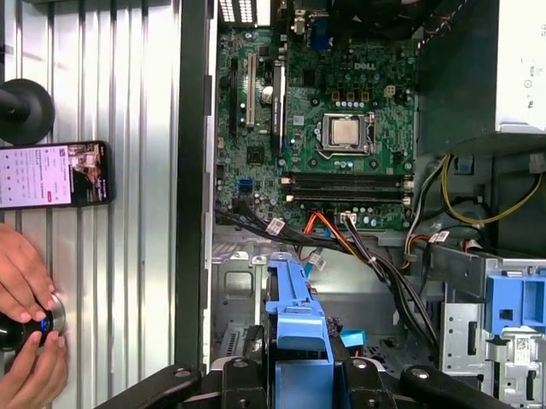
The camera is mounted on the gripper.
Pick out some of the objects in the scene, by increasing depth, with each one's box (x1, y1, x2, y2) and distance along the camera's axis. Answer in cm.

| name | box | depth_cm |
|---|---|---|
| black cable bundle | [215, 204, 439, 360] | 33.8 |
| yellow cable | [441, 160, 543, 225] | 40.1 |
| black round stand | [0, 78, 55, 145] | 41.4 |
| green motherboard | [216, 29, 416, 230] | 41.6 |
| black smartphone | [0, 141, 114, 210] | 41.7 |
| black cable bundle | [422, 196, 492, 221] | 42.9 |

